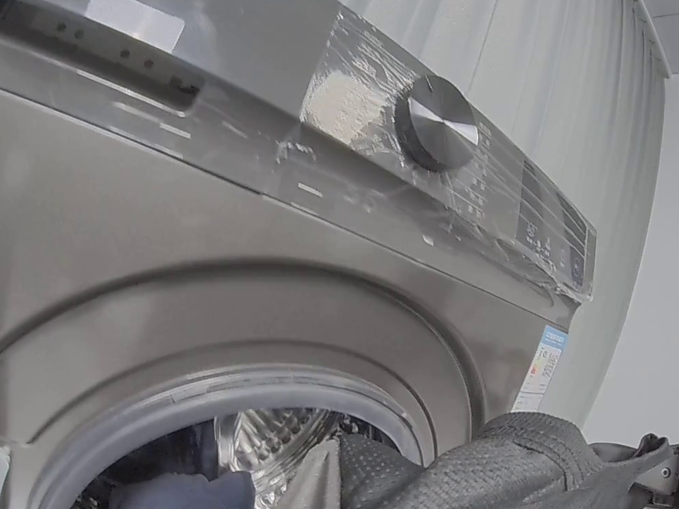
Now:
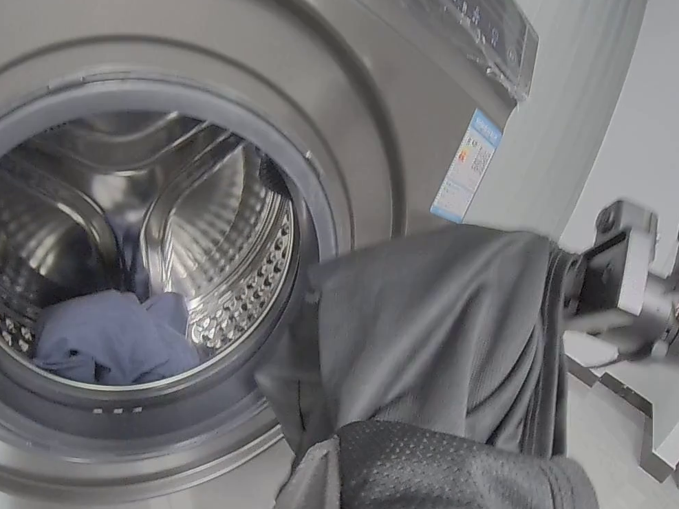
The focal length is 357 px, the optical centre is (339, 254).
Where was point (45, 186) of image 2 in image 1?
hidden
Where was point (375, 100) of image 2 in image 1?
[461, 352]
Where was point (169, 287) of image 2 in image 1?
[237, 465]
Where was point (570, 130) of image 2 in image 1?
[612, 249]
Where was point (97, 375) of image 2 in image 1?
out of view
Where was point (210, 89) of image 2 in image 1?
[320, 380]
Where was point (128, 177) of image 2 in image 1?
hidden
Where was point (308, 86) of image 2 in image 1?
[403, 354]
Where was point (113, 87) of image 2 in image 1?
[234, 393]
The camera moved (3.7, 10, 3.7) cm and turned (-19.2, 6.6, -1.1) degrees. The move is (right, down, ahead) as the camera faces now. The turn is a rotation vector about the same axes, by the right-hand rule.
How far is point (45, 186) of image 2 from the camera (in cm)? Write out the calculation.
In image 1: hidden, so can't triangulate
Estimated depth ~ 37.6 cm
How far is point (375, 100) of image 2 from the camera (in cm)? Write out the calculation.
In image 1: (461, 352)
Lens distortion: too large to triangulate
Estimated depth ~ 25.5 cm
